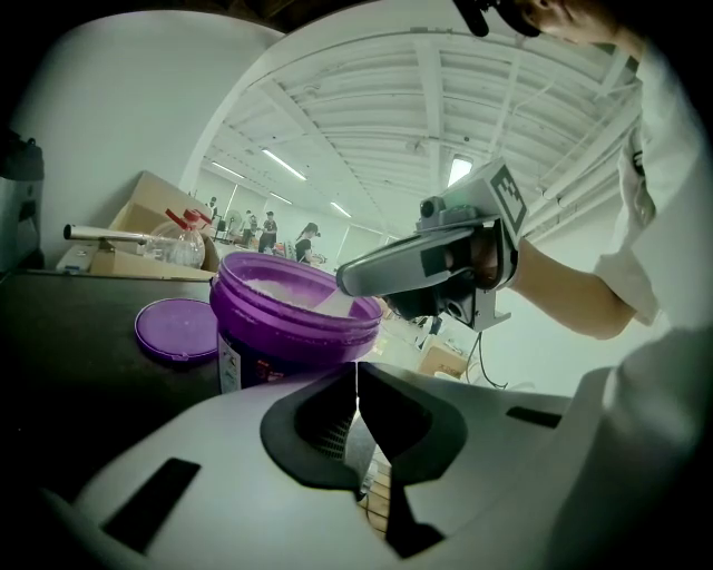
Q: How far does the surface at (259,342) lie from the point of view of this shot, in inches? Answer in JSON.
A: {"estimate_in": 3.6}
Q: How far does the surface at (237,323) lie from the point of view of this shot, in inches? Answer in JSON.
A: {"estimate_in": 3.6}
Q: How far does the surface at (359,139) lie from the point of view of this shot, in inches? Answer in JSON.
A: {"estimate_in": 76.4}
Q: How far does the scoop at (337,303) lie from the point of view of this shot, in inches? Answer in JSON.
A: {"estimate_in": 5.0}
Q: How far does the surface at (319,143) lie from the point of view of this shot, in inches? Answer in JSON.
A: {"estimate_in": 84.1}
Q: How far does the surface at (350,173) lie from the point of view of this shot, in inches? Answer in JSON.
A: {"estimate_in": 115.5}
